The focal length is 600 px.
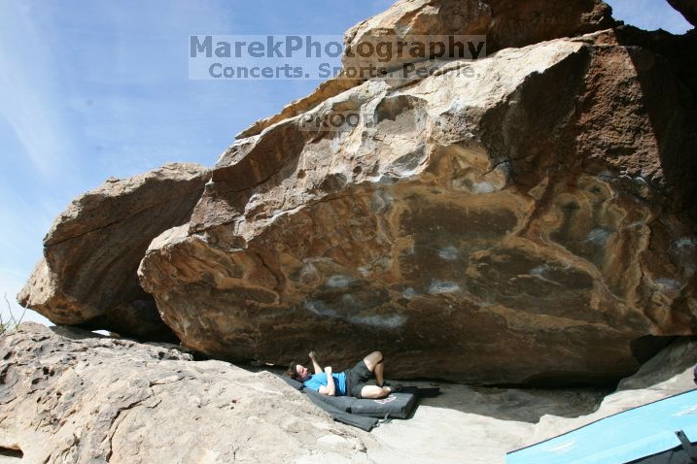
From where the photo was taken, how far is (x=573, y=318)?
4302 millimetres

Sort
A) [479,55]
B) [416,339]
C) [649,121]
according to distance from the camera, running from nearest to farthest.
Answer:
[649,121], [479,55], [416,339]

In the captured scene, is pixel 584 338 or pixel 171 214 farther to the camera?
pixel 171 214

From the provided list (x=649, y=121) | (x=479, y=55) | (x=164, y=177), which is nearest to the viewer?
(x=649, y=121)

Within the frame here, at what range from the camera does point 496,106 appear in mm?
3455

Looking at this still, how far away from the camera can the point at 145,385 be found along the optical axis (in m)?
3.83

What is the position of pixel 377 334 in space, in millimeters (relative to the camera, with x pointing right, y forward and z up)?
(258, 5327, -908)

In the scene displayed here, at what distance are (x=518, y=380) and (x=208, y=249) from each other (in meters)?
2.83

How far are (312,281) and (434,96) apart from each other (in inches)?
75.8

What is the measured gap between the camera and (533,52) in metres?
3.64

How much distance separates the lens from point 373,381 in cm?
492

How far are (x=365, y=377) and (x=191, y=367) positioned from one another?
1376 mm

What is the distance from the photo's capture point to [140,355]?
5129 millimetres

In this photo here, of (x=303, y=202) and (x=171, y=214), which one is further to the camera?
(x=171, y=214)

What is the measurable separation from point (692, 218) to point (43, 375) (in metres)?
4.76

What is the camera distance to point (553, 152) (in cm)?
355

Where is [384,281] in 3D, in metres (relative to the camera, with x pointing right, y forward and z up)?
(0.28, 4.77, -0.39)

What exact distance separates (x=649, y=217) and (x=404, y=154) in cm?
148

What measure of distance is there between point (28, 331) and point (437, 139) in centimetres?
457

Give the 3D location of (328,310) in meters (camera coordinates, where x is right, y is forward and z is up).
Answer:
(-0.18, 5.29, -0.69)

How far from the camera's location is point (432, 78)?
3.94 metres

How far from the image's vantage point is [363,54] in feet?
14.2

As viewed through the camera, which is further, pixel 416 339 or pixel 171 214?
pixel 171 214
